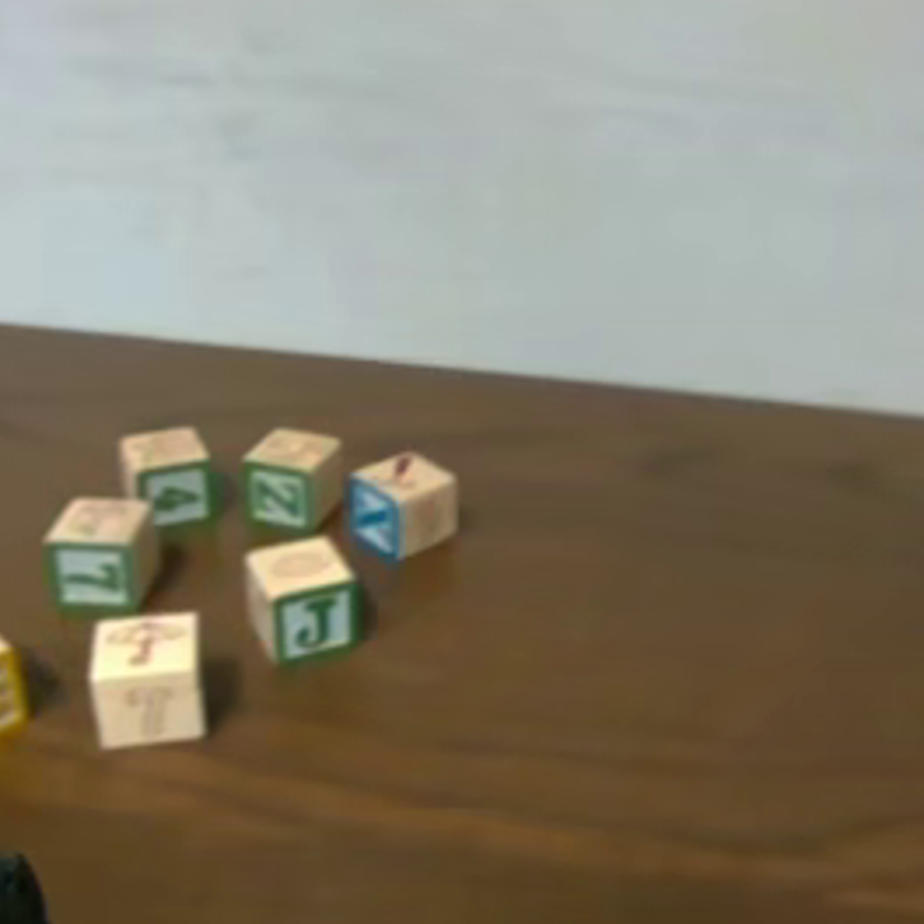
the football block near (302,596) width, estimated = 3.6 cm
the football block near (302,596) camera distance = 37.7 cm
